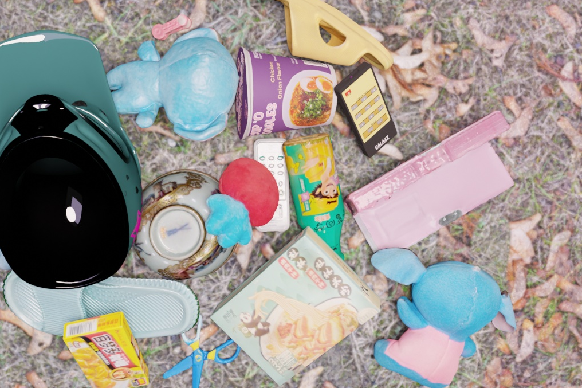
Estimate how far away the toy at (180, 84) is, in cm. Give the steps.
Opposite edges: (106, 79), (238, 79)
True size ≈ 17.5 cm
Size in the image = 238 - 106 = 132 px
Focal length ≈ 530 px
Distance = focal length · true size / size in the image = 530 · 17.5 / 132 = 70.3 cm
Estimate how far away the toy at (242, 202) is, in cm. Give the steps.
Opposite edges: (242, 158), (242, 245)
True size ≈ 11.5 cm
Size in the image = 245 - 158 = 87 px
Distance = focal length · true size / size in the image = 530 · 11.5 / 87 = 70.1 cm
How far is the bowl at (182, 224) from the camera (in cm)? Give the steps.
Opposite edges: (183, 169), (183, 279)
True size ≈ 15.0 cm
Size in the image = 279 - 169 = 110 px
Distance = focal length · true size / size in the image = 530 · 15.0 / 110 = 72.3 cm
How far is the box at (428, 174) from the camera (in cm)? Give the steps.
Opposite edges: (352, 216), (509, 126)
True size ≈ 24.9 cm
Size in the image = √((509 - 352)² + (216 - 126)²) = 181 px
Distance = focal length · true size / size in the image = 530 · 24.9 / 181 = 72.9 cm
